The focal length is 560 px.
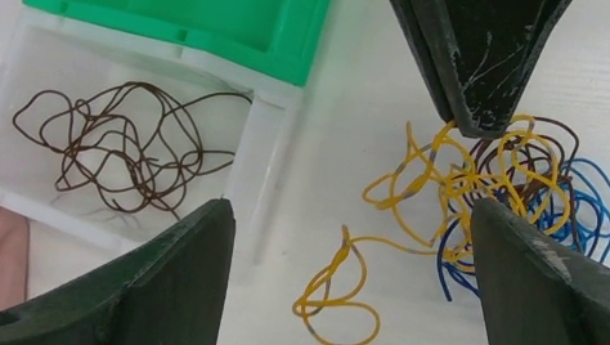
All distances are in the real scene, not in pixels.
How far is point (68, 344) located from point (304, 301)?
0.295 meters

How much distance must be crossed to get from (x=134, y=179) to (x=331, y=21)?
0.568 feet

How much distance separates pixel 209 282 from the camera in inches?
4.98

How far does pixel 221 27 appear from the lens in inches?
15.56

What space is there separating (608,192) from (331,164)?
0.164 m

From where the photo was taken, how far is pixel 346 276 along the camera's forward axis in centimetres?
34.7

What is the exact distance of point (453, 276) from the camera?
32.3cm

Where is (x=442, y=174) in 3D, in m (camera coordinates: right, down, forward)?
(0.083, 0.001, 0.331)

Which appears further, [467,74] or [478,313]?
[478,313]

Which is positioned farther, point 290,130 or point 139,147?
point 139,147

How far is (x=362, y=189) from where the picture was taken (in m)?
0.349

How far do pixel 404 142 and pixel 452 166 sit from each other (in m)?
0.033

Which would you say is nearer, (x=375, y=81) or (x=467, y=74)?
(x=467, y=74)

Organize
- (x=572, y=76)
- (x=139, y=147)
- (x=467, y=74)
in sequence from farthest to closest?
(x=139, y=147) > (x=572, y=76) > (x=467, y=74)

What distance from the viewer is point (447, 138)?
1.083 ft

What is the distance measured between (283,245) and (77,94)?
17.7 centimetres

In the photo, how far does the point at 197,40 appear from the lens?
12.21 inches

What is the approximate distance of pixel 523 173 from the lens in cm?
31.3

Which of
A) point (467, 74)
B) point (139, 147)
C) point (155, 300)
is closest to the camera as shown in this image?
point (155, 300)

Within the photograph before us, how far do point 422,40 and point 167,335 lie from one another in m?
0.078

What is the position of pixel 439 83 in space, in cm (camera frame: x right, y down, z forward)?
(3.1, -2.0, 12.4)

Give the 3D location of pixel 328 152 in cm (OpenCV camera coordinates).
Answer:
(1.6, -1.3, 35.9)

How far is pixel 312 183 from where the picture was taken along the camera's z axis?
14.23 inches
